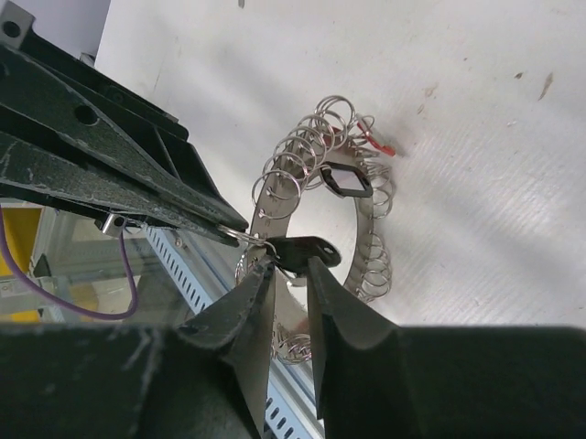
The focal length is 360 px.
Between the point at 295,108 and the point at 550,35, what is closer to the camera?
the point at 550,35

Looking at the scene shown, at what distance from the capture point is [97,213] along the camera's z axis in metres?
0.199

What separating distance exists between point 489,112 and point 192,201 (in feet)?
0.627

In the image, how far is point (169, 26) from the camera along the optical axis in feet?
1.491

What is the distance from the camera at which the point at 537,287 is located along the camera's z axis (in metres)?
0.208

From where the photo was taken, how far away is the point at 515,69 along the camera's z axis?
0.702ft

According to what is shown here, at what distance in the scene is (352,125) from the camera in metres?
0.272

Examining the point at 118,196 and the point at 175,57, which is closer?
the point at 118,196

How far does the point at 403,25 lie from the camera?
258 mm

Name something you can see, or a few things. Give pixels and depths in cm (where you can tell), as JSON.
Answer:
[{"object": "keyring", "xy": [272, 196]}, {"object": "black-headed key", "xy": [309, 248], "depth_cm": 16.7}]

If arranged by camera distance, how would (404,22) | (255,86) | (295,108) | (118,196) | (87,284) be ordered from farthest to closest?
(87,284) > (255,86) > (295,108) > (404,22) > (118,196)

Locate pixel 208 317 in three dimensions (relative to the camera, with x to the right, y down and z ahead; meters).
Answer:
(-0.020, 0.023, 0.083)

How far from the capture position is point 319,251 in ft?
0.551

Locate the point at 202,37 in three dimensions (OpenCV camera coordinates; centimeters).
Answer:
(-10.6, -21.5, 41.0)

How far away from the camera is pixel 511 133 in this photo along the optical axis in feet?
0.709

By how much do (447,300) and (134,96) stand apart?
9.04 inches

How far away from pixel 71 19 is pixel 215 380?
2.463 feet

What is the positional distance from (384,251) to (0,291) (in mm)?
731
